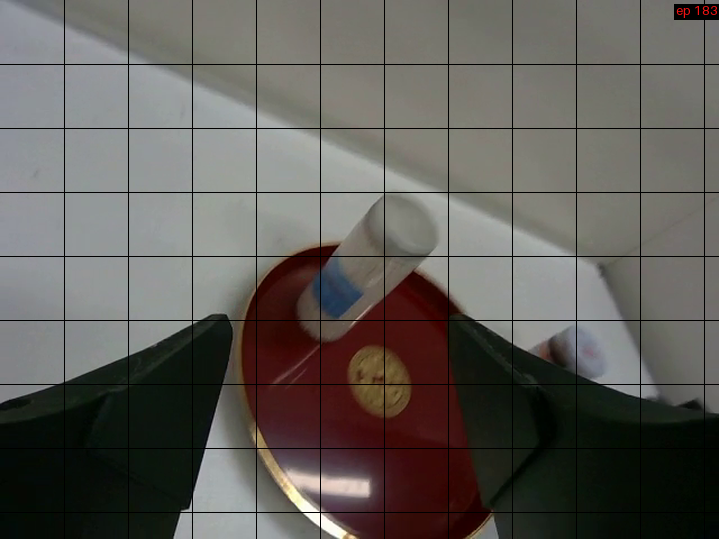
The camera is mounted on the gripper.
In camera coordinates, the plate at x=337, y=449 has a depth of 14.2 inches.
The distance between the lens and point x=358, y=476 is 14.0 inches.
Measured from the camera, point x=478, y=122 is 24.4 inches away.
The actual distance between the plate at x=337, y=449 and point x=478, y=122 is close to 19.0 inches.
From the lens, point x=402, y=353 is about 18.0 inches away.
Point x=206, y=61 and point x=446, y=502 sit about 22.2 inches from each other.
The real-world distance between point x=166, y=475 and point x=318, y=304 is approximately 11.4 inches.
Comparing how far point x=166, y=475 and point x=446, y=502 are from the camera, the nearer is point x=166, y=475.
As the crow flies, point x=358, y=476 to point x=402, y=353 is 5.5 inches.
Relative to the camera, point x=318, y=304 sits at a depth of 15.3 inches.
